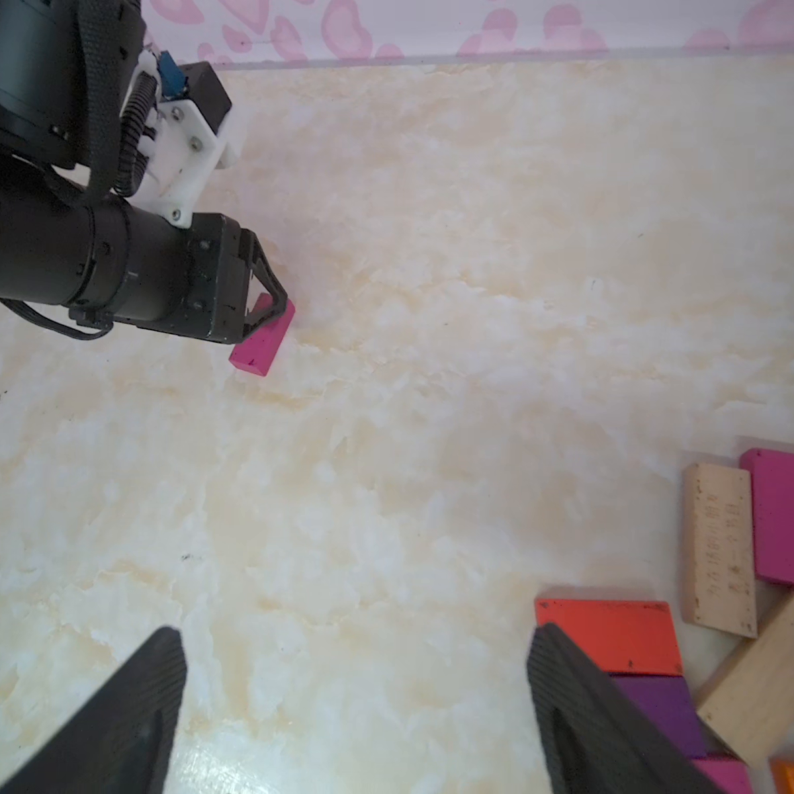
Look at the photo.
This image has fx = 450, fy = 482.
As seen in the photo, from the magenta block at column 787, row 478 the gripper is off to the left.
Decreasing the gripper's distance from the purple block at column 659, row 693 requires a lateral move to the right.
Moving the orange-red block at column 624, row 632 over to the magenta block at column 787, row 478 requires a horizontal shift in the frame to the right.
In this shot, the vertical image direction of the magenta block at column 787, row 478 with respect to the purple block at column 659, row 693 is up.
